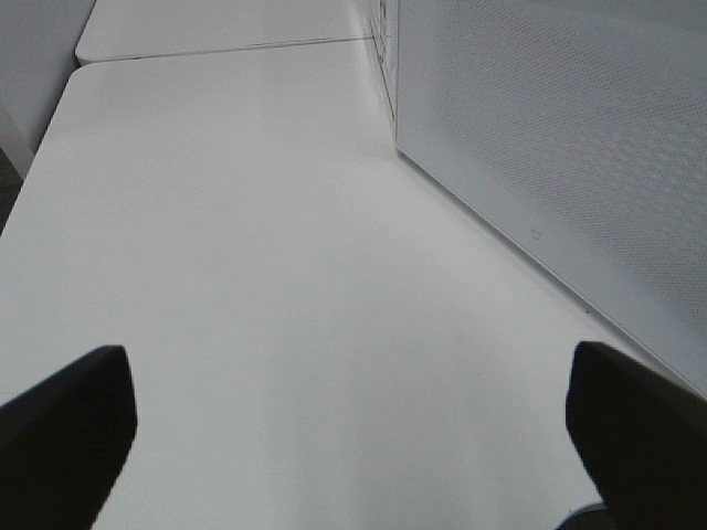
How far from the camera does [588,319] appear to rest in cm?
42.2

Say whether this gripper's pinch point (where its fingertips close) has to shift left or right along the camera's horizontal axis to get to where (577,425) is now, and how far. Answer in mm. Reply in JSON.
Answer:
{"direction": "right", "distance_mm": 48}

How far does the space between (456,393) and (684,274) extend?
0.165m

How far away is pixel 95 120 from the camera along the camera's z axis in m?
0.635

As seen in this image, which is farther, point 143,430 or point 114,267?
point 114,267

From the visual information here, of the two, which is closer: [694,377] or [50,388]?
[50,388]

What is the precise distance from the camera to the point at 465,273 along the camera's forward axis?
0.459 metres

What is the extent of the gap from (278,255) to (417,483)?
22.1 centimetres

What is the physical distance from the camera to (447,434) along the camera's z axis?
1.200ft

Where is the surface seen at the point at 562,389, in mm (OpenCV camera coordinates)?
(148, 104, 385)

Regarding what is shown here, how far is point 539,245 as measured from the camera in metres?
0.456

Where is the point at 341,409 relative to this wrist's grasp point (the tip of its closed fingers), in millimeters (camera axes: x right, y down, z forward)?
(-7, 86, 261)

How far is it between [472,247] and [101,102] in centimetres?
47.9

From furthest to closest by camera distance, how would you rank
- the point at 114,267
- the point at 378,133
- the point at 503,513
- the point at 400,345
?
the point at 378,133
the point at 114,267
the point at 400,345
the point at 503,513

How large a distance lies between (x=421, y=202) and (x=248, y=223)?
165mm

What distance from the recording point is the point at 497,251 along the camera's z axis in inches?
18.61

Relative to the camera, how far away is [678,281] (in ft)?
1.152

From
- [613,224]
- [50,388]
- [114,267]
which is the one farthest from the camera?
[114,267]

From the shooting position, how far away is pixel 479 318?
16.83 inches

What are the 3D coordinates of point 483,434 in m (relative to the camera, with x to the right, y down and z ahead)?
(0.088, 0.129, 0.365)

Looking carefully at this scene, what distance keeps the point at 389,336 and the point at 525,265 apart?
0.135m

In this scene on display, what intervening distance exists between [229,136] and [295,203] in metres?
0.139

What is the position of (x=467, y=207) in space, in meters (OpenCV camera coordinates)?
(0.110, -0.032, 0.513)

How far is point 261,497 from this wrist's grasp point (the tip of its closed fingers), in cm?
26.4

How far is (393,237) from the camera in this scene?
0.490 meters

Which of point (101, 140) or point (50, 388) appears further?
point (101, 140)

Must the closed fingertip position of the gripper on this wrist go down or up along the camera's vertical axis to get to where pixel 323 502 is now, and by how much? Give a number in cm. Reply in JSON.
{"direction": "down", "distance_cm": 13.1}
